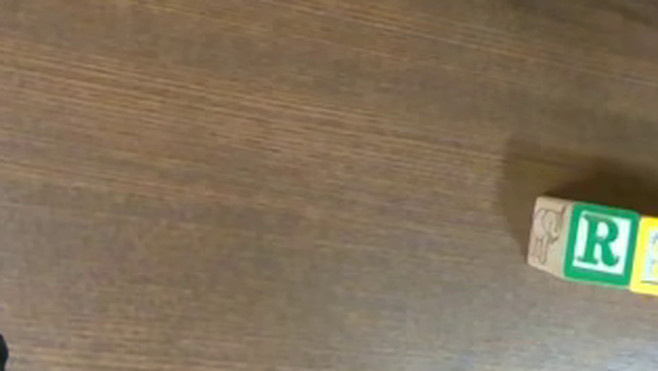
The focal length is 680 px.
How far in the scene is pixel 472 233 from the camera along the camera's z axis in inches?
11.53

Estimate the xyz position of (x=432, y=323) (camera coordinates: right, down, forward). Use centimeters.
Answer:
(4.4, 5.7, 29.2)

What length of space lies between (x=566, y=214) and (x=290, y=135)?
0.115 meters

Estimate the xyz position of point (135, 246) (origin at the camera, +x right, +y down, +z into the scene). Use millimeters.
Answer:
(-75, 23, 269)

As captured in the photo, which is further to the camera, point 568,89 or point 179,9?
point 568,89

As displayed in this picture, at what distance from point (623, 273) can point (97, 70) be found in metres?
0.222

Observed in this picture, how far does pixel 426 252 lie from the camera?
29.0cm

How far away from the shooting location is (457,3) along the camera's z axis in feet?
0.936

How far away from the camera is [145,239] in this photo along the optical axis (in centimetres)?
26.9

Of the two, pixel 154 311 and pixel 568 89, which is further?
pixel 568 89

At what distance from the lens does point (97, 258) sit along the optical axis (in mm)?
267

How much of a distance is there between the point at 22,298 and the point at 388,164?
0.495 ft

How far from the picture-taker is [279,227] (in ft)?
0.913

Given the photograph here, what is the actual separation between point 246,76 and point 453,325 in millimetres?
136

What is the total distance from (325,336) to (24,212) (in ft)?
0.417

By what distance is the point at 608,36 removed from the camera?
0.980 ft

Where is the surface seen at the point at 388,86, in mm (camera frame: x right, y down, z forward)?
(25, -41, 282)

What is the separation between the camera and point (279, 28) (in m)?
0.273

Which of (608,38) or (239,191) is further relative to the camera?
(608,38)

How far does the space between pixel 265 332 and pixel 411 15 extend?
0.143 meters

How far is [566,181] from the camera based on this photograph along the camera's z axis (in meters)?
0.299
